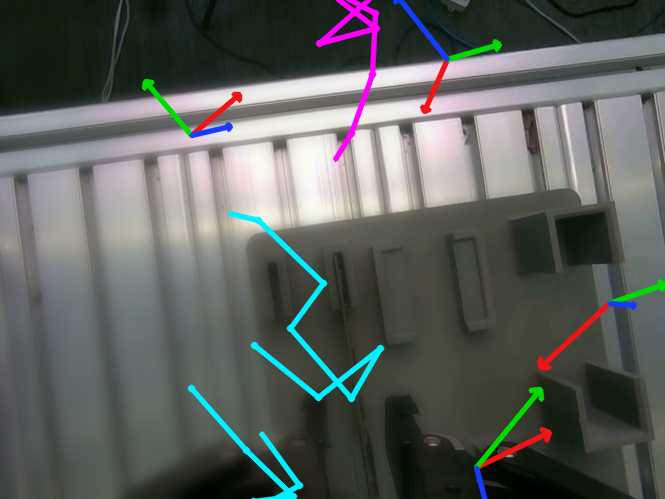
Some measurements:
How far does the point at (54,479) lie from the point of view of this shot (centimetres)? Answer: 24.3 cm.
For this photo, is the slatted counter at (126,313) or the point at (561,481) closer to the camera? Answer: The point at (561,481).
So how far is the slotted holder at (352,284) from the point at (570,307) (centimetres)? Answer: 13.8 cm.
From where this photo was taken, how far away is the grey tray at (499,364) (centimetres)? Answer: 24.6 cm.
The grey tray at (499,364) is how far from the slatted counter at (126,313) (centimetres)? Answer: 22.7 cm.
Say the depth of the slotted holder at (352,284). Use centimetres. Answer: 22.3 cm.
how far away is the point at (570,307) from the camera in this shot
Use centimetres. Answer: 25.0 cm.
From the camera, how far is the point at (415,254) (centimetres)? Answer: 24.6 cm.
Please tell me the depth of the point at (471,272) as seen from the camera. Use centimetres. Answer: 23.9 cm.
